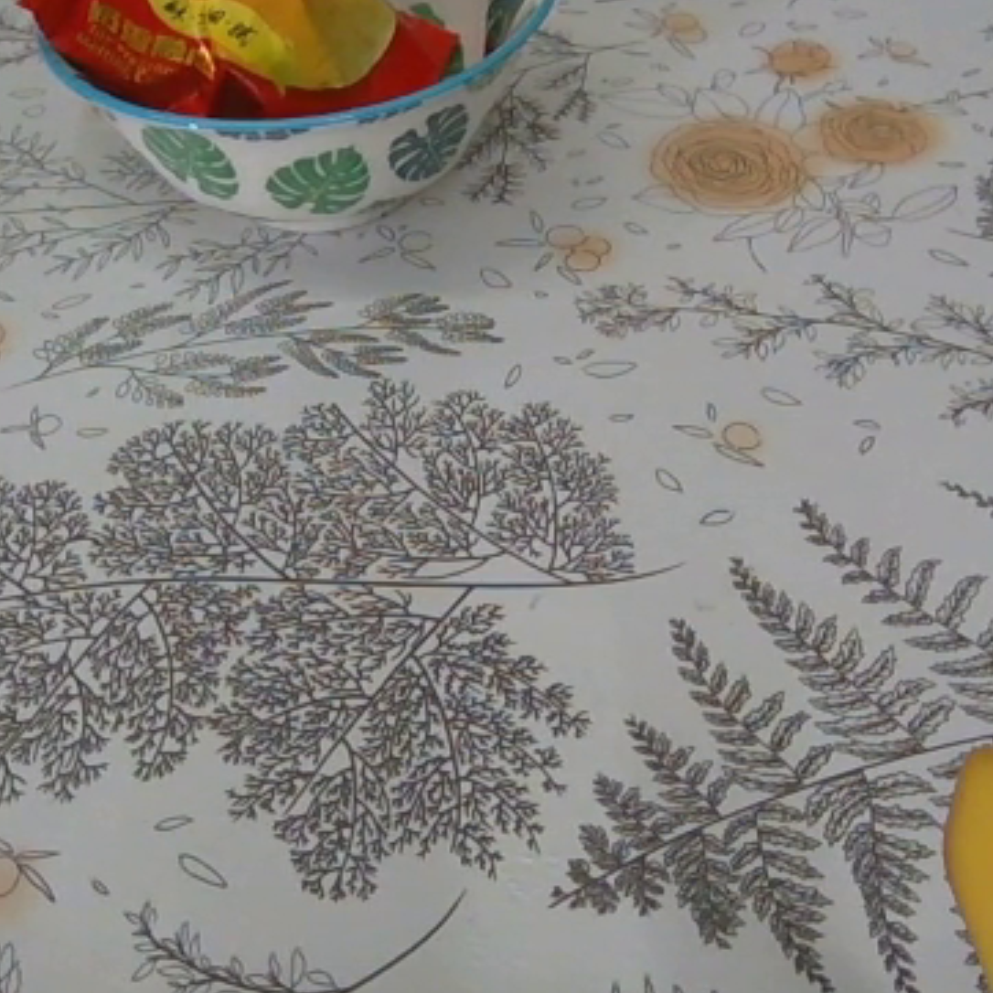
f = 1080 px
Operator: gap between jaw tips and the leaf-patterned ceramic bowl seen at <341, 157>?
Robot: around 0.160 m
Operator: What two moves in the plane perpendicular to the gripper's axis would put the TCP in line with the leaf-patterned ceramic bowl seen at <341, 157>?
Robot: left: 0.013 m, up: 0.023 m
